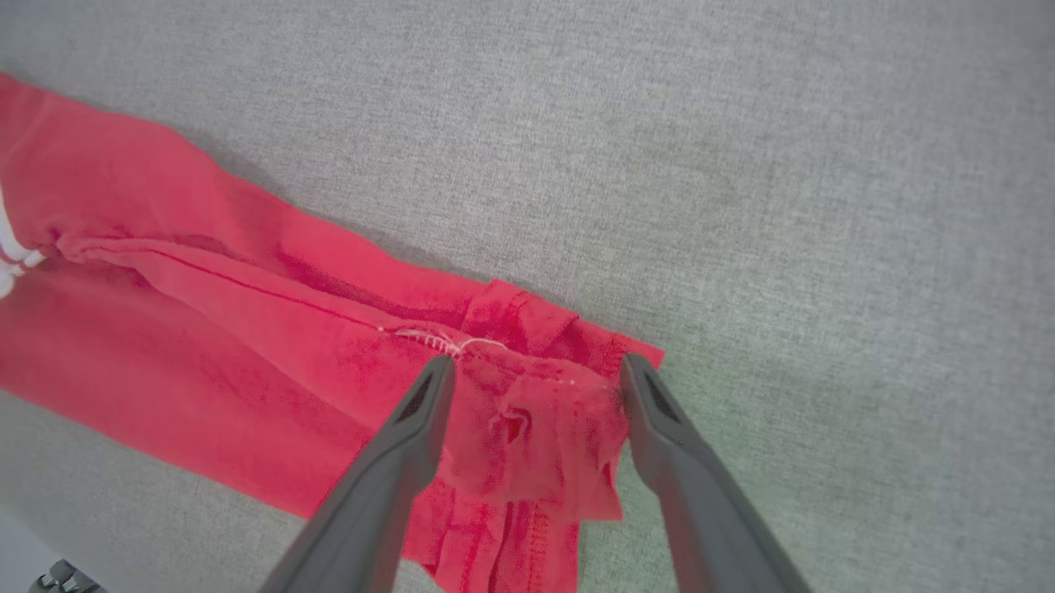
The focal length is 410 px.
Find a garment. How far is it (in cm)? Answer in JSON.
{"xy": [218, 330], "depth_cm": 16.2}
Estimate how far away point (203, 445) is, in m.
0.160
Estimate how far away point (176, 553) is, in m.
0.181
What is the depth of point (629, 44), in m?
0.159
